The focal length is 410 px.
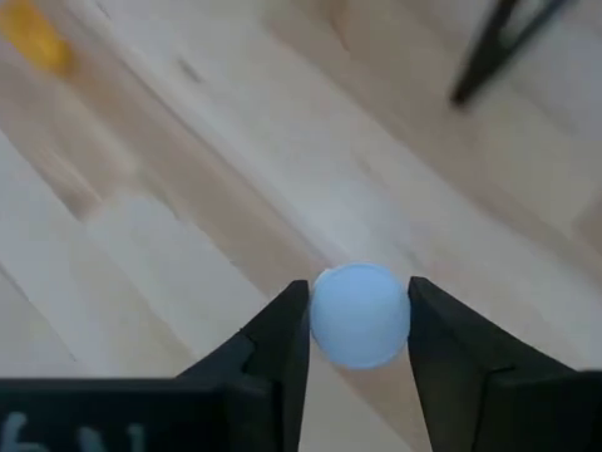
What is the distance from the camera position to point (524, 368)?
0.196ft

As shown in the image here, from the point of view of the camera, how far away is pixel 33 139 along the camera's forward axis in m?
0.237

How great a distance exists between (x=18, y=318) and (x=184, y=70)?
0.161 metres

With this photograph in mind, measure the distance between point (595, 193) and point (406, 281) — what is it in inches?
4.39

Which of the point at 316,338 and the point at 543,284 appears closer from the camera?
the point at 316,338

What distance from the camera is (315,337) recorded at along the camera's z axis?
0.098 m

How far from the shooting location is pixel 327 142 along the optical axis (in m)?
0.224

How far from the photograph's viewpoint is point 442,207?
0.686 ft

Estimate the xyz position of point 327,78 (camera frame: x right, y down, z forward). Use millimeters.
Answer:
(16, -86, 236)

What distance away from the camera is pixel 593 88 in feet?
0.732

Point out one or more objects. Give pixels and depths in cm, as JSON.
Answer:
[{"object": "medicine bottle", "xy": [361, 313], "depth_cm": 9.8}]

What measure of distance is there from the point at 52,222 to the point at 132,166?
51 millimetres

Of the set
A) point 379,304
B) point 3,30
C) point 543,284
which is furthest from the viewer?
point 3,30

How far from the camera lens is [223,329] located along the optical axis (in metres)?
0.199

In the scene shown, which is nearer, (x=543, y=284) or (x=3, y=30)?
(x=543, y=284)

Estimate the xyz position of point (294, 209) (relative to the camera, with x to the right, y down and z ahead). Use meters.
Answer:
(-0.003, -0.009, 0.214)

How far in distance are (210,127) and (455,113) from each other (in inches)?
5.46

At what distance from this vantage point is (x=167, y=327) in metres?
0.201
